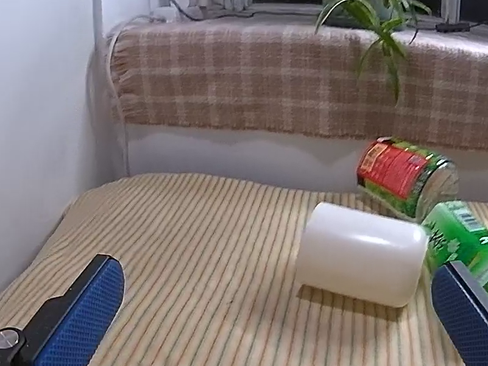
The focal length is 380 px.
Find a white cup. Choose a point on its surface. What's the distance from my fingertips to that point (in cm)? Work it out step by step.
Where the fingertips would meet: pixel (273, 253), depth ≈ 13.1 cm
White cup: pixel (363, 253), depth ≈ 27.3 cm
Ahead = object depth − fingertip depth = 27.3 − 13.1 = 14.2 cm
Right of the fingertips ≈ 6.8 cm
Down from the fingertips ≈ 3.9 cm
Distance = √(ahead² + right² + down²) = √(14.2² + 6.8² + 3.9²) = 16.2 cm
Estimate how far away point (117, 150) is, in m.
0.545
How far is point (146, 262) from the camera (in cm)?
33.4
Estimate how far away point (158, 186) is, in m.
0.474
